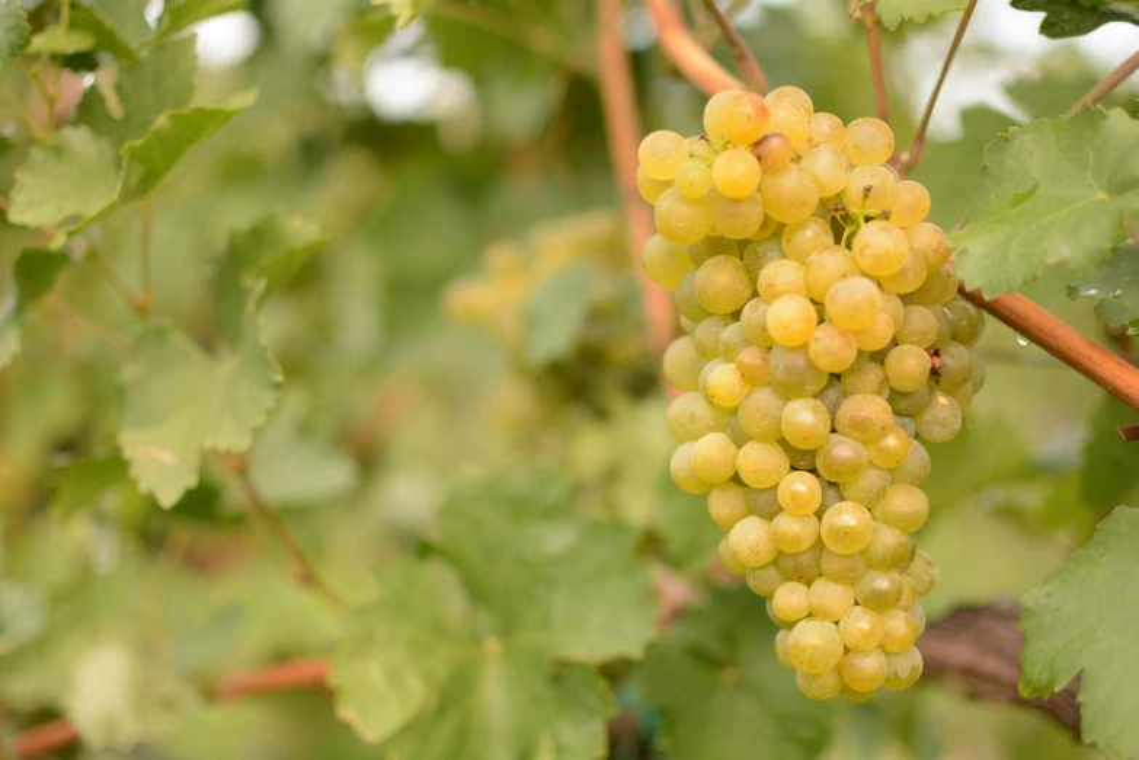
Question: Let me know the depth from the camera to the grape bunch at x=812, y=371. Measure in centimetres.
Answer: 34.4 cm.

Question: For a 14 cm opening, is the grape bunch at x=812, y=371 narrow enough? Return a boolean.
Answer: True

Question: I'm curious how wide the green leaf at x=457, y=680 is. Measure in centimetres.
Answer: 10.1 cm.

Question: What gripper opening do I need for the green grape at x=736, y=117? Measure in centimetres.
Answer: 1.7 cm.

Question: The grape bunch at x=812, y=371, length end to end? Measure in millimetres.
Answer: 159 mm.

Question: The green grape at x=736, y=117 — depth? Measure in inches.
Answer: 13.4 in.

